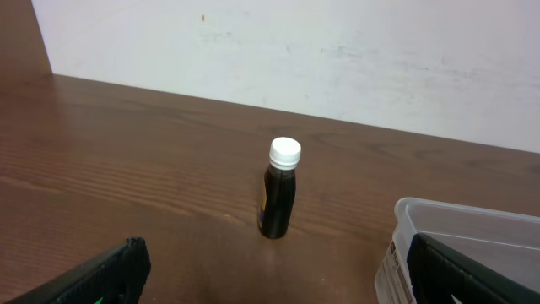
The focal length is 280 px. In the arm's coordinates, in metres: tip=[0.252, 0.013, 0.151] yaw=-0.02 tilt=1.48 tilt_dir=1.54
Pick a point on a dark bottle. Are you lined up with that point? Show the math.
Dark bottle: at (280, 178)
Where the gripper would land if lowered vertically: below the picture
Offset right in the picture ≈ 0.021 m
Offset up in the picture ≈ 0.153 m
Picture right, in the arm's axes = (cos(yaw), sin(yaw)) = (cos(-0.02), sin(-0.02)) = (1.000, -0.020)
Picture up, in the arm's axes = (-sin(yaw), cos(yaw)) = (0.020, 1.000)
Move = offset right × picture right + offset up × picture up = 0.021 × (1.000, -0.020) + 0.153 × (0.020, 1.000) = (0.024, 0.153) m
New position = tip + move = (0.252, 0.013) + (0.024, 0.153) = (0.276, 0.166) m
Distance to move = √(0.024² + 0.153²) = 0.155 m
Lined up (within 0.02 m)? 0.155 ≥ 0.02, so no
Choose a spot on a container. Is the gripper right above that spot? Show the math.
Container: at (494, 236)
Where the gripper would land if lowered vertically: below the picture
Offset right in the picture ≈ 0.218 m
Offset up in the picture ≈ 0.108 m
Picture right, in the arm's axes = (cos(yaw), sin(yaw)) = (cos(-0.02), sin(-0.02)) = (1.000, -0.020)
Picture up, in the arm's axes = (-sin(yaw), cos(yaw)) = (0.020, 1.000)
Move = offset right × picture right + offset up × picture up = 0.218 × (1.000, -0.020) + 0.108 × (0.020, 1.000) = (0.220, 0.104) m
New position = tip + move = (0.252, 0.013) + (0.220, 0.104) = (0.472, 0.117) m
Distance to move = √(0.220² + 0.104²) = 0.243 m
Lined up (within 0.02 m)? 0.243 ≥ 0.02, so no
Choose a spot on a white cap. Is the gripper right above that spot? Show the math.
White cap: at (285, 148)
Where the gripper would land if lowered vertically: below the picture
Offset right in the picture ≈ 0.021 m
Offset up in the picture ≈ 0.162 m
Picture right, in the arm's axes = (cos(yaw), sin(yaw)) = (cos(-0.02), sin(-0.02)) = (1.000, -0.020)
Picture up, in the arm's axes = (-sin(yaw), cos(yaw)) = (0.020, 1.000)
Move = offset right × picture right + offset up × picture up = 0.021 × (1.000, -0.020) + 0.162 × (0.020, 1.000) = (0.024, 0.162) m
New position = tip + move = (0.252, 0.013) + (0.024, 0.162) = (0.276, 0.175) m
Distance to move = √(0.024² + 0.162²) = 0.164 m
Lined up (within 0.02 m)? 0.164 ≥ 0.02, so no
